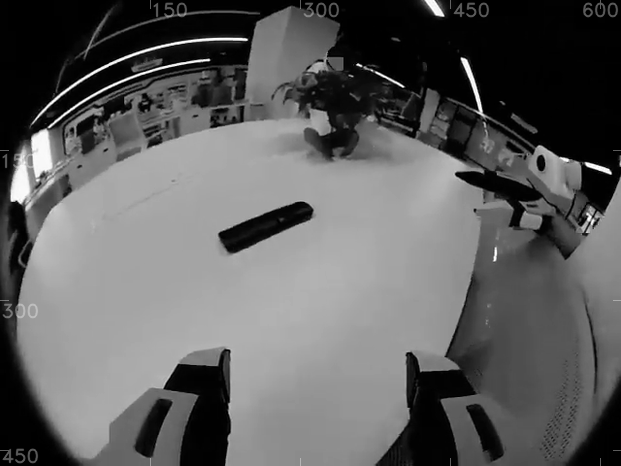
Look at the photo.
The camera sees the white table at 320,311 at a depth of 21 cm.
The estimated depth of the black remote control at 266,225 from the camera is 28 cm.
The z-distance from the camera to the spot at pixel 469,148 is 373 cm.
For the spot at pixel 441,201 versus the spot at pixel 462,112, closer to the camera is the spot at pixel 441,201.
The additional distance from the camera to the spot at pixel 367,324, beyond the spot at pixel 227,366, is 12 cm.
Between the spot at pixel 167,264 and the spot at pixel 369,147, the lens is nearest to the spot at pixel 167,264.
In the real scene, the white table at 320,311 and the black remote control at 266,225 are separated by 14 cm, point to point.
